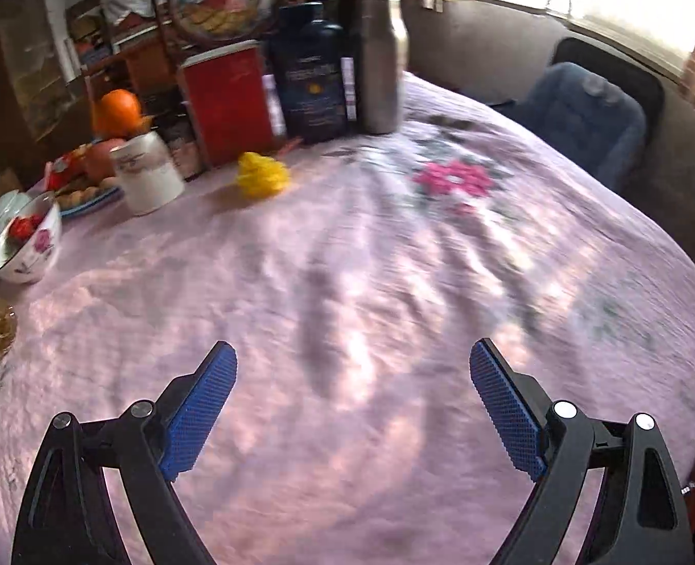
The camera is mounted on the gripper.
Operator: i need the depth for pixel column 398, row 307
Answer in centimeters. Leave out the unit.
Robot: 22.1
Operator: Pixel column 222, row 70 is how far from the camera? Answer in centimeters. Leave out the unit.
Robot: 27.5
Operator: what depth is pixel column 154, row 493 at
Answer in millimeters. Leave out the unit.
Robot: 45
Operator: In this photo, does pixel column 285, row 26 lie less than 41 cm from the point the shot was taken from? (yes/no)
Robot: Yes.
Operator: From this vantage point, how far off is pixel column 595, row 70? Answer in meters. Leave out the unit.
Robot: 0.571
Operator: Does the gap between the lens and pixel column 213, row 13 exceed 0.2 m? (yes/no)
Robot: Yes.
